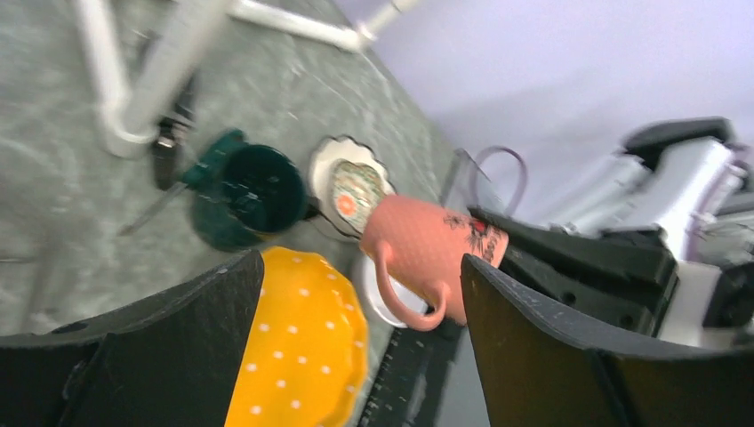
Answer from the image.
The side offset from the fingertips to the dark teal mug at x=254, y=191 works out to 125 mm left.
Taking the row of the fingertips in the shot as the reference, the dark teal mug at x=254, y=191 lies above it.
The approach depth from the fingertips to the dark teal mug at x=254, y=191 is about 196 mm.
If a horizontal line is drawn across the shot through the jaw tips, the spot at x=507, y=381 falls below it.
